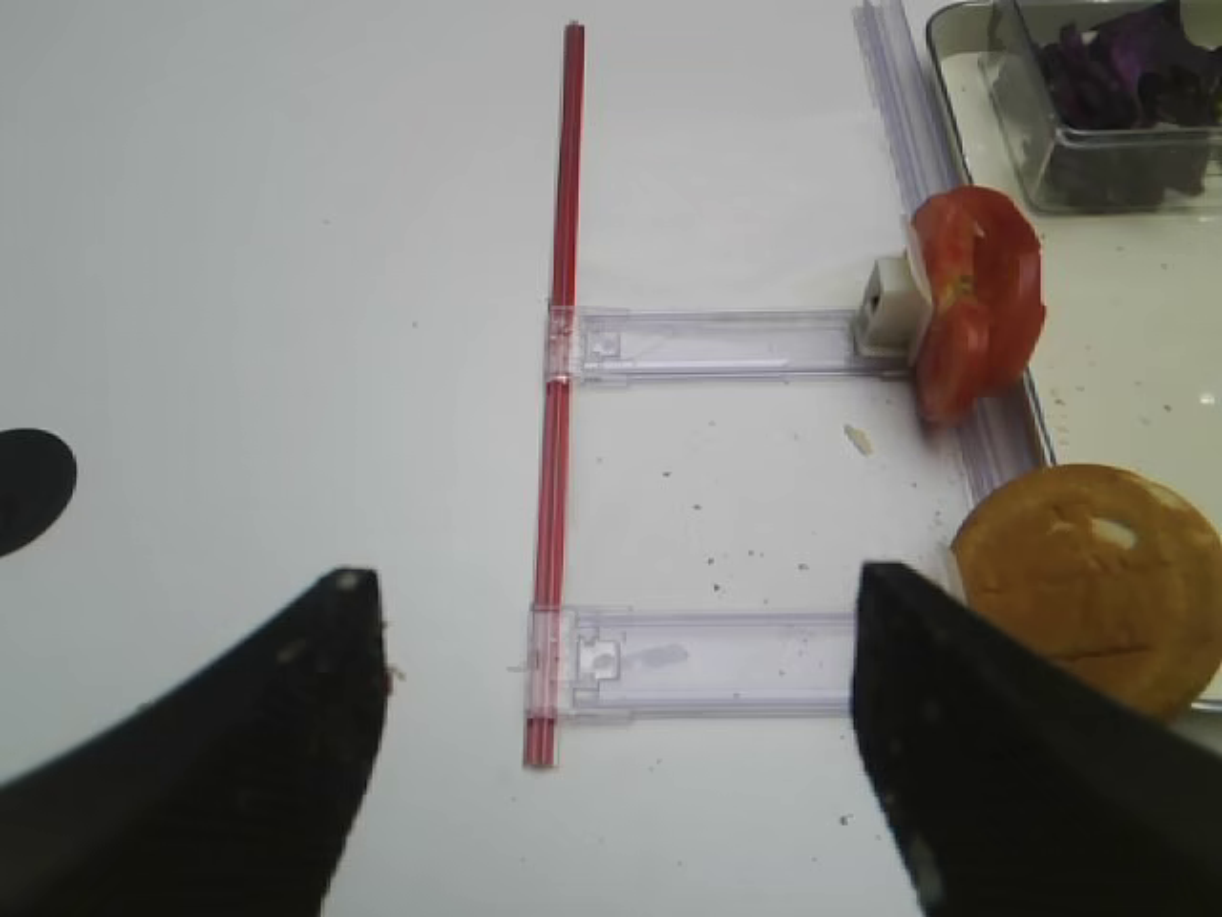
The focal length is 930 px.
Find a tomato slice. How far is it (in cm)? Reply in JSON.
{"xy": [978, 243], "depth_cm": 35.7}
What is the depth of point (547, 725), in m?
0.32
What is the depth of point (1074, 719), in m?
0.08
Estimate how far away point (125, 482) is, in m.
0.38
